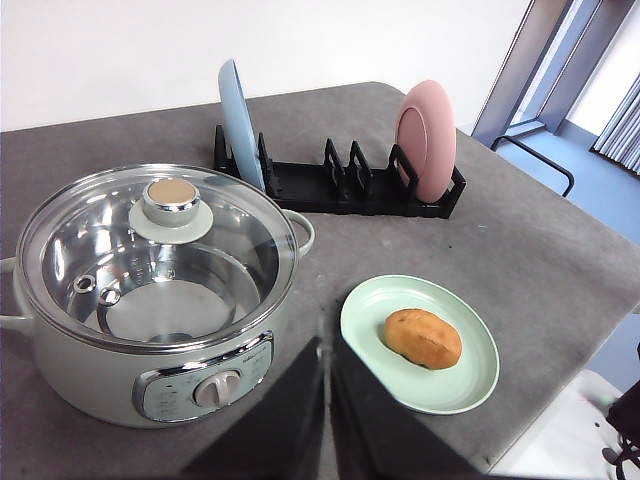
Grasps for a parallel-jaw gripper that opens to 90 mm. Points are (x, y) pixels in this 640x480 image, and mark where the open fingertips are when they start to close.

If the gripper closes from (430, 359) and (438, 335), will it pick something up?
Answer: No

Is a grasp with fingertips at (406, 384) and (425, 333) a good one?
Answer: No

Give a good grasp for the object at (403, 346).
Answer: [[413, 367], [463, 341]]

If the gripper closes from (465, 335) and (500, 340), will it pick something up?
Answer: Yes

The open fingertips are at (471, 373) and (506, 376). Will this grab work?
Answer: No

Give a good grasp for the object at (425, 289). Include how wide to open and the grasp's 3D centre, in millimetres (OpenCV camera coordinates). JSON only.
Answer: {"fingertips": [[459, 325], [484, 318]], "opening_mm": 46, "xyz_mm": [193, 115, 631]}

